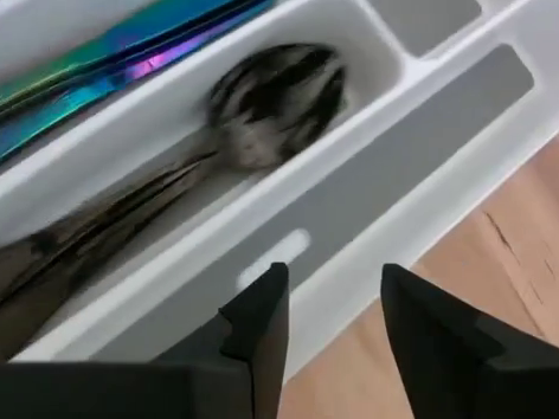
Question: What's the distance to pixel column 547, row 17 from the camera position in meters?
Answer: around 0.212 m

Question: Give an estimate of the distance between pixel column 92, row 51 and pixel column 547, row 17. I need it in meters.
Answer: around 0.244 m

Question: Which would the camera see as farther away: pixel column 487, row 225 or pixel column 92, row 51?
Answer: pixel column 487, row 225

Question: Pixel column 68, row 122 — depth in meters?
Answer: around 0.171 m

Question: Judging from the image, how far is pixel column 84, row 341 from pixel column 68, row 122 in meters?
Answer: around 0.093 m

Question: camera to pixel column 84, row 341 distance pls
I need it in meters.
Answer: around 0.156 m

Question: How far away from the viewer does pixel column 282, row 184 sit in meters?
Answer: around 0.172 m

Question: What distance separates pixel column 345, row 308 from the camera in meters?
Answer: around 0.175 m

